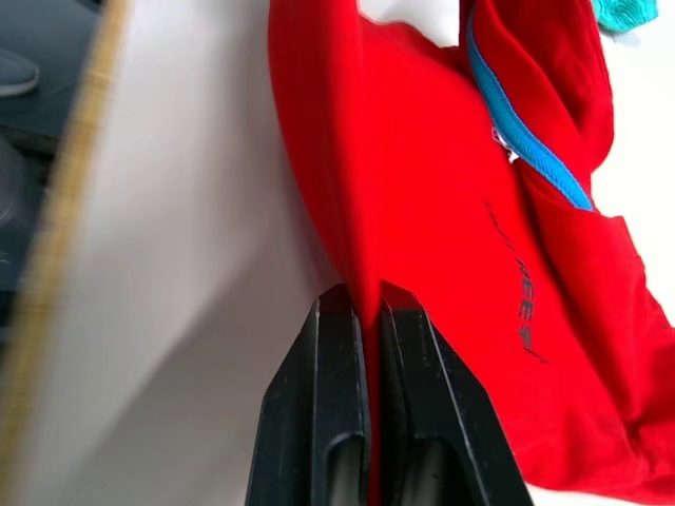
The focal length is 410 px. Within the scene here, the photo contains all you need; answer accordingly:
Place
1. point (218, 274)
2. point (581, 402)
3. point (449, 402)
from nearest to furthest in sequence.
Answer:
point (449, 402) < point (218, 274) < point (581, 402)

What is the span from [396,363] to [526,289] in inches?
5.05

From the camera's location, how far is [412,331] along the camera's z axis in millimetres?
70

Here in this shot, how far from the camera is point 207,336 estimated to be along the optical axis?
109 millimetres

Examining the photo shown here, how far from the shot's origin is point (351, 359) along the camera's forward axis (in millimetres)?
65

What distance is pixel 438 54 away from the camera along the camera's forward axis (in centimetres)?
19.6

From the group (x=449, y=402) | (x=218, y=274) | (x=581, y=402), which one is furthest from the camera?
(x=581, y=402)

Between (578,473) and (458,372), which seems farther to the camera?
(578,473)

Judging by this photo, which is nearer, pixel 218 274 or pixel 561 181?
pixel 218 274

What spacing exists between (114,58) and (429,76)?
125mm

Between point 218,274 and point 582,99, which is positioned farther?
point 582,99

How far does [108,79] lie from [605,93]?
0.218m

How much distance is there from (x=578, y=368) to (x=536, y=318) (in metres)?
0.032

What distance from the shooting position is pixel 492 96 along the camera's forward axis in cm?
19.5

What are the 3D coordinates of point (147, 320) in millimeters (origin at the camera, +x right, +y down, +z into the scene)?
(-49, 18, 105)

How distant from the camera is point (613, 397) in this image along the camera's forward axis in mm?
181

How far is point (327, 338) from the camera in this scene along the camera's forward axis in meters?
0.068

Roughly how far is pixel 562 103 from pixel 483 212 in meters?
0.075

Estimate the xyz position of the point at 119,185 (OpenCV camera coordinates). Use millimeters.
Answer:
(-63, -19, 118)

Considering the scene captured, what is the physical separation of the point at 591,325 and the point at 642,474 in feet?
0.202

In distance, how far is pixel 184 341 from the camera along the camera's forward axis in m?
0.106

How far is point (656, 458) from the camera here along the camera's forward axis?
6.88 inches

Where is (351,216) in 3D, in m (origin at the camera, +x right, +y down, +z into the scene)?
(0.003, -0.007, 0.082)
